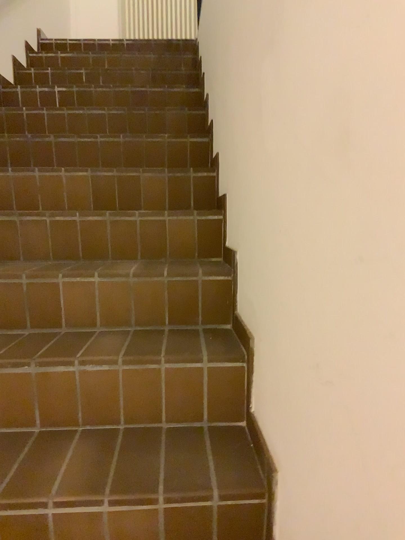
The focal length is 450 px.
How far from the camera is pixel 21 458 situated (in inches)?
39.5

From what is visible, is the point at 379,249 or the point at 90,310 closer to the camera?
the point at 379,249

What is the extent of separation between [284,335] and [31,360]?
67 cm

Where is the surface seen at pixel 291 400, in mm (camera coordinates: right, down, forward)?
(149, 228, 754)

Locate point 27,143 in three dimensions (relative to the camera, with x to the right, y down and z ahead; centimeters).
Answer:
(-84, -58, 217)

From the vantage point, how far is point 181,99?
267 centimetres

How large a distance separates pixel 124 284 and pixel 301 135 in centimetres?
83

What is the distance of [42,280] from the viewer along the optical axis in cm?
137

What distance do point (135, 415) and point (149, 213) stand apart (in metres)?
0.78

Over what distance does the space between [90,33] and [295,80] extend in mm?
4391

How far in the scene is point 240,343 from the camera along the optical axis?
1.18m

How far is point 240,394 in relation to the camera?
1136 millimetres

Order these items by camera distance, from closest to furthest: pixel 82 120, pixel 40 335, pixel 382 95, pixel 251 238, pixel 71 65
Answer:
pixel 382 95
pixel 251 238
pixel 40 335
pixel 82 120
pixel 71 65

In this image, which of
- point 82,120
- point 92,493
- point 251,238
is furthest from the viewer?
point 82,120

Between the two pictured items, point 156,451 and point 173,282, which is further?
point 173,282

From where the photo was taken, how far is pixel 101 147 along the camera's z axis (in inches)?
85.1

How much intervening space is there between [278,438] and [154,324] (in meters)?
0.64

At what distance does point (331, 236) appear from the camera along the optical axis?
1.84 feet

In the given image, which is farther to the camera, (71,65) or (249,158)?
(71,65)

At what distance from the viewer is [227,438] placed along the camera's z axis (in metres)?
1.07

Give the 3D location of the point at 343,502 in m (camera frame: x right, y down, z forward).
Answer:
(0.16, 0.27, 0.52)

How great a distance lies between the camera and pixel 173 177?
1.99 meters

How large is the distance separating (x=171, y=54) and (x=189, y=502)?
3110 mm
